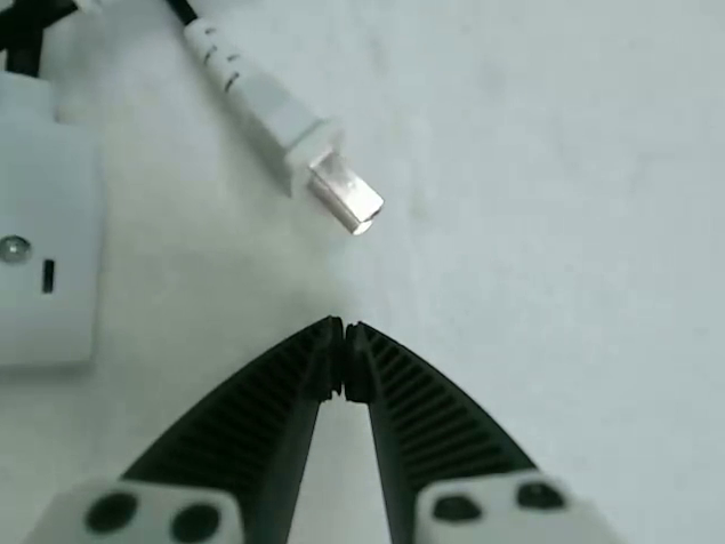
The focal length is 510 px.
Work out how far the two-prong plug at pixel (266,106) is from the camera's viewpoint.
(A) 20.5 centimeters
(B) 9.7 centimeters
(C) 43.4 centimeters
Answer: (B)
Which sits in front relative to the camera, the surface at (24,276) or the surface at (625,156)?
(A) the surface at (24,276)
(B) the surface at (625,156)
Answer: (A)
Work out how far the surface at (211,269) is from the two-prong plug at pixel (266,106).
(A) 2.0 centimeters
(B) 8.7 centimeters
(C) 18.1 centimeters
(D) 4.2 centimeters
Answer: (D)
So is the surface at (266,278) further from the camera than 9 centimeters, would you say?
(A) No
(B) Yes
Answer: (B)
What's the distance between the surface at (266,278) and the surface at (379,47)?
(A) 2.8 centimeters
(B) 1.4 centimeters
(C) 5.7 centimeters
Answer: (C)
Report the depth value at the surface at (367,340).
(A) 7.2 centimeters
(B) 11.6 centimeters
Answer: (B)
